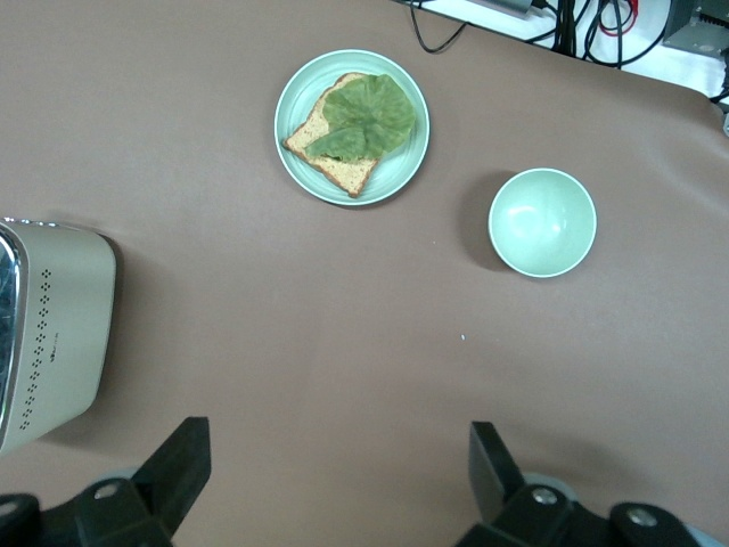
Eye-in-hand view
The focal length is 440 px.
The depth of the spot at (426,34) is 23.0 inches.
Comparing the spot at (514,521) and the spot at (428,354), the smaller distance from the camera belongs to the spot at (514,521).
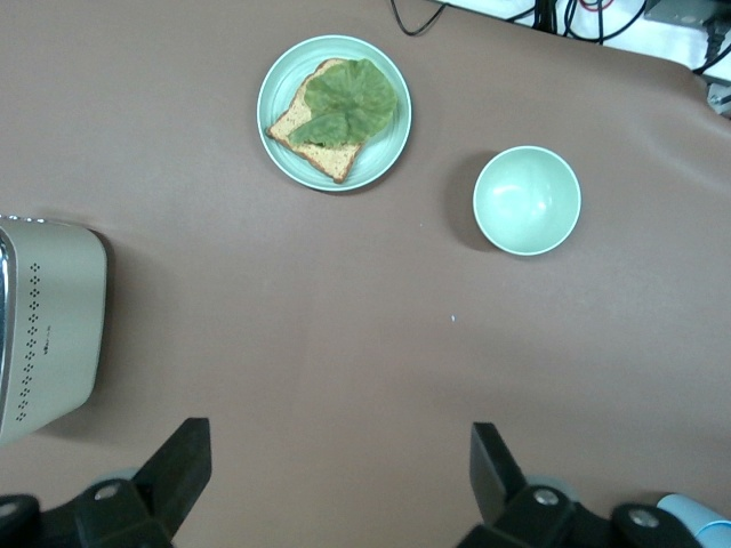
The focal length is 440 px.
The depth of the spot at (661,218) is 23.7 inches.
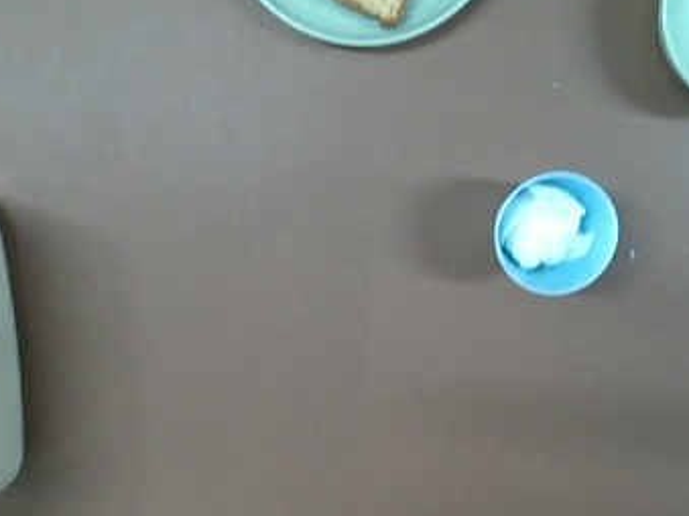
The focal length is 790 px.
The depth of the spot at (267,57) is 23.1 inches.
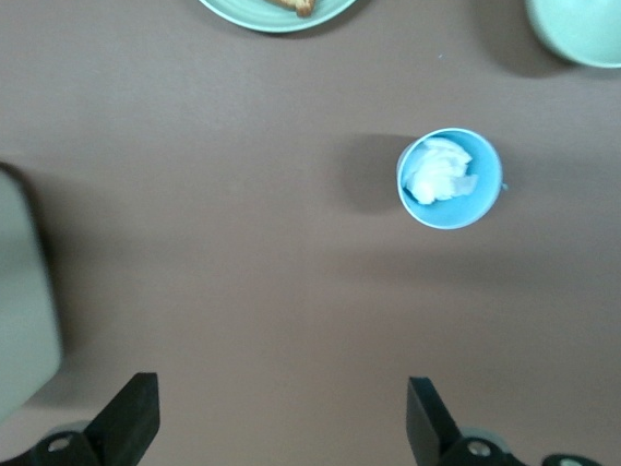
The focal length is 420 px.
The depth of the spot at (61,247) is 17.6 inches.
